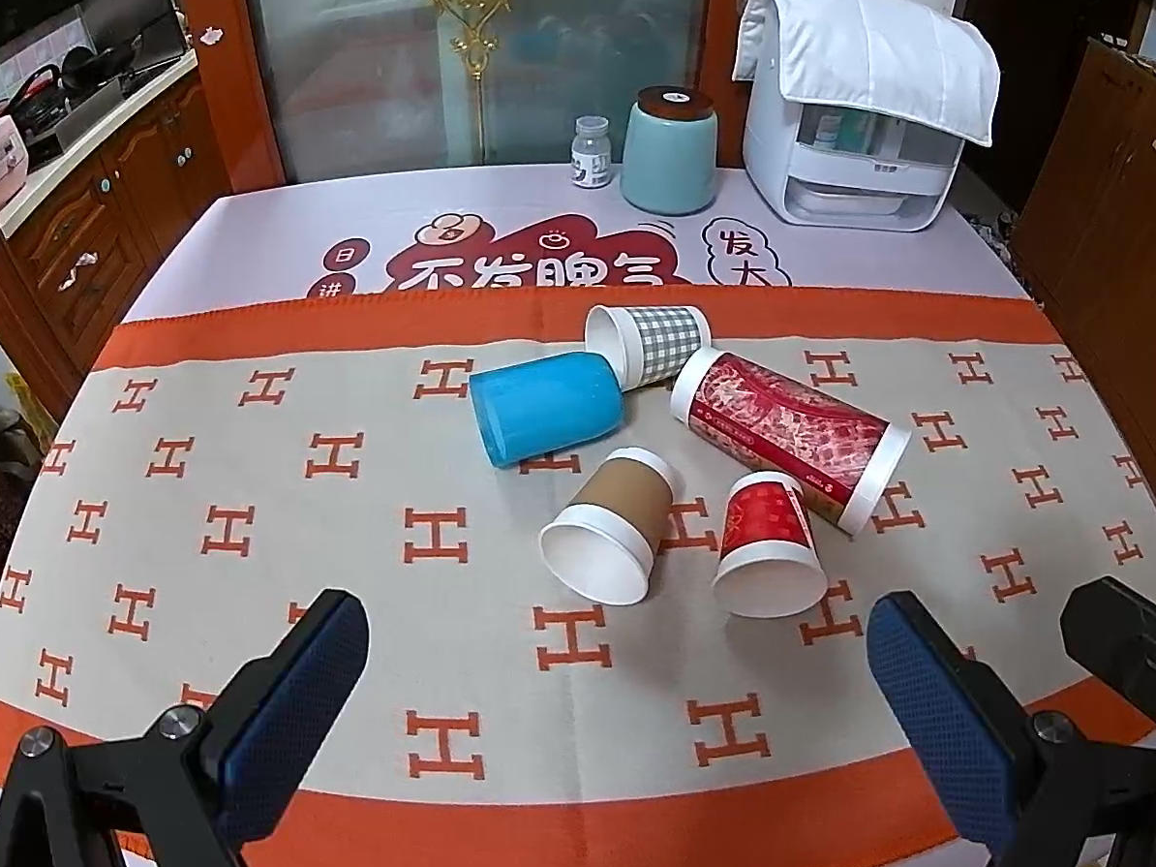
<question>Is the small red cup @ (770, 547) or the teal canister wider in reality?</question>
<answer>The teal canister</answer>
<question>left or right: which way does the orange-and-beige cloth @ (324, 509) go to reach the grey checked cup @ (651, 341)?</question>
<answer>Right</answer>
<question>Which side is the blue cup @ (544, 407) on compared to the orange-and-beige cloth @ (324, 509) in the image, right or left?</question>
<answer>Right</answer>
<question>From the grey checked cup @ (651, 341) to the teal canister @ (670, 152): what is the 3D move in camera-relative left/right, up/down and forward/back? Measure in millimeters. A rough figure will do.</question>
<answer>37 mm right; 247 mm up; 164 mm forward</answer>
